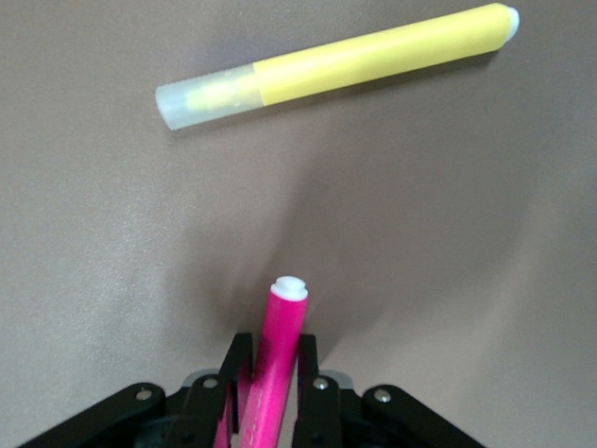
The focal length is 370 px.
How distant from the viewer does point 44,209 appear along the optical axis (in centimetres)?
14.0

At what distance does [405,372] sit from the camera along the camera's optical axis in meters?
0.16

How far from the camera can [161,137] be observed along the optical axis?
13.8 cm

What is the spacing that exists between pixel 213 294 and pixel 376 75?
0.11 m

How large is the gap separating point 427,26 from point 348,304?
0.11 m

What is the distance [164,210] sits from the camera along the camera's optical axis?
14.3cm

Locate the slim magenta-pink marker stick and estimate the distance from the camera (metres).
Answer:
(275, 359), 0.146 metres

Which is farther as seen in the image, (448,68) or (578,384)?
(578,384)

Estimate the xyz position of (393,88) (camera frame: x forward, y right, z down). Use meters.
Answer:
(0.141, 0.037, -0.053)

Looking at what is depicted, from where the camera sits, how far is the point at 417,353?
0.16m

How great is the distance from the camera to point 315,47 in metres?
0.13

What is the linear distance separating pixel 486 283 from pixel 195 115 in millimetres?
138

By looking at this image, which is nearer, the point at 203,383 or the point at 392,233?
the point at 203,383

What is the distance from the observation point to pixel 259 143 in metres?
0.14

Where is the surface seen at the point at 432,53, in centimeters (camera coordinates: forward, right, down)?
(13.1, 4.8, -6.2)

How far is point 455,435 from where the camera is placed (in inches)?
3.68

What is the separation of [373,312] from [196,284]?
0.249ft

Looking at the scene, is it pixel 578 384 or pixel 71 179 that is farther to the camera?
pixel 578 384
